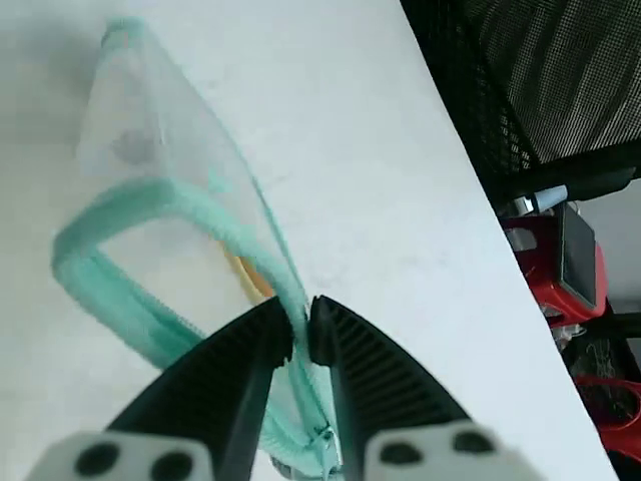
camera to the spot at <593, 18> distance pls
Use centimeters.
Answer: around 56.1 centimeters
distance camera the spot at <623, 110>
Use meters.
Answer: around 0.568 meters
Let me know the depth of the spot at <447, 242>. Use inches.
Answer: around 18.3 inches
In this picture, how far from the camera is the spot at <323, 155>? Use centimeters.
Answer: around 38.5 centimeters
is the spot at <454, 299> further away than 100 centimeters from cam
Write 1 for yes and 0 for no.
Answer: 0
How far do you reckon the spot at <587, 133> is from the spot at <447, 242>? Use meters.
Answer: around 0.324 meters
